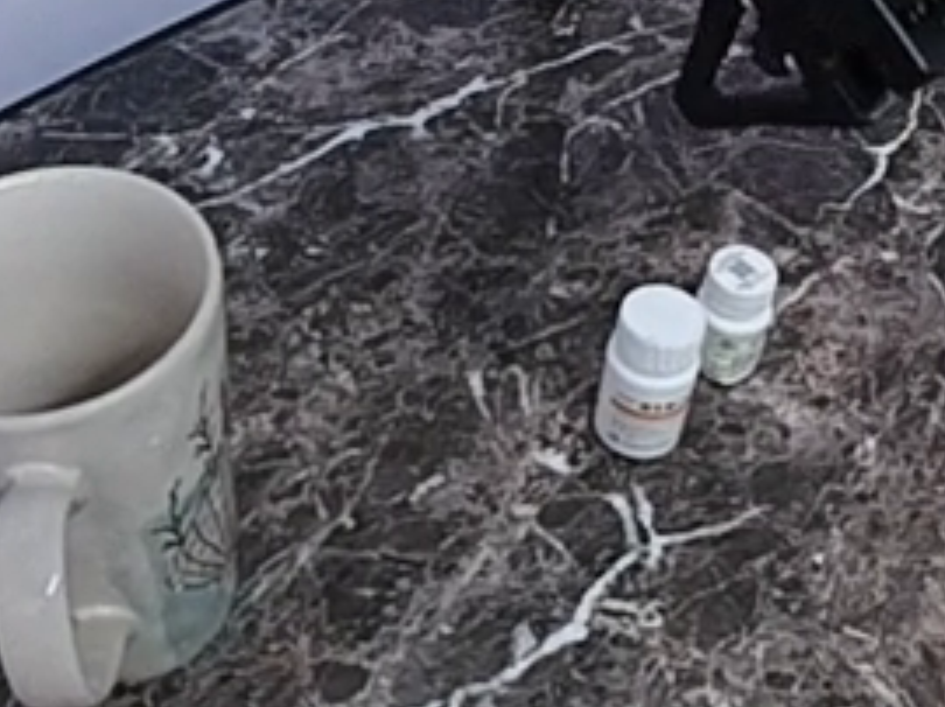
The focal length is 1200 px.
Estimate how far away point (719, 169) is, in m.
0.539
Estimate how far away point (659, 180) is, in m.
0.534
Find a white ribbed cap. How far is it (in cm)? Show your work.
Position in the image: (659, 320)
Endpoints: (658, 285), (658, 376)
Apparent size = 376 - 285 = 91 px
Actual size ≈ 3.1 cm
Distance from the camera = focal length · actual size / apparent size = 1200 · 3.1 / 91 = 40.9 cm
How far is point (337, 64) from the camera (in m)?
0.600
